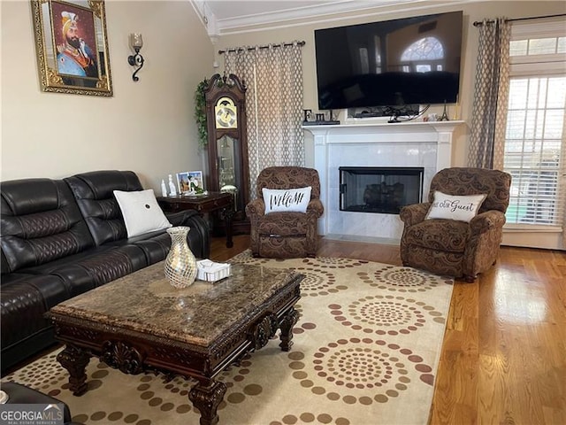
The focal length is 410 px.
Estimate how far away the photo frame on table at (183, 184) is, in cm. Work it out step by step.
Opposite edges: (183, 172), (183, 193)
Physical size ≈ 24.6 cm
Size in pixels = 193 - 172 = 21 px
Depth = focal length * physical size / size in pixels = 410 * 24.6 / 21 = 480.3 cm
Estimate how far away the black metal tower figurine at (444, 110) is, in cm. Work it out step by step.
Opposite edges: (444, 99), (445, 121)
Physical size ≈ 23.9 cm
Size in pixels = sqrt((445 - 444)^2 + (121 - 99)^2) = 22 px
Depth = focal length * physical size / size in pixels = 410 * 23.9 / 22 = 445.4 cm
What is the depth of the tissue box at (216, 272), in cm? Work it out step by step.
Opposite edges: (197, 268), (231, 274)
Physical size ≈ 19.3 cm
Size in pixels = sqrt((231 - 197)^2 + (274 - 268)^2) = 35 px
Depth = focal length * physical size / size in pixels = 410 * 19.3 / 35 = 226.1 cm
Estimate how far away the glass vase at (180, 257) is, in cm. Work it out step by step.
Opposite edges: (181, 226), (180, 288)
Physical size ≈ 33.1 cm
Size in pixels = sqrt((181 - 180)^2 + (288 - 226)^2) = 62 px
Depth = focal length * physical size / size in pixels = 410 * 33.1 / 62 = 218.9 cm
